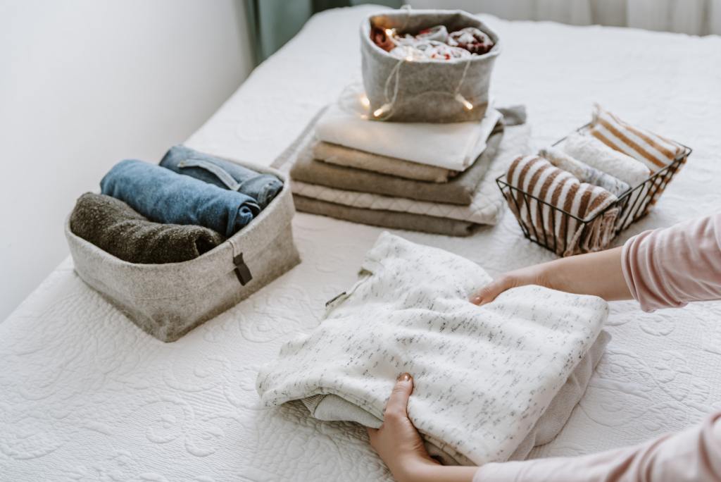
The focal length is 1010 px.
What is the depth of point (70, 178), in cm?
171.1
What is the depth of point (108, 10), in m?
1.725
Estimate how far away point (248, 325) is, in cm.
127.4
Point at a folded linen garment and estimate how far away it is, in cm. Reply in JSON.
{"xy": [441, 351], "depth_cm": 111.6}
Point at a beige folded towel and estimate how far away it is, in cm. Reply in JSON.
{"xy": [379, 163], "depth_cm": 140.6}
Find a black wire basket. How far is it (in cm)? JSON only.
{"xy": [581, 227], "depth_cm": 125.2}
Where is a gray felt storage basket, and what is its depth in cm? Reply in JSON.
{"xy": [194, 277], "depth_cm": 123.7}
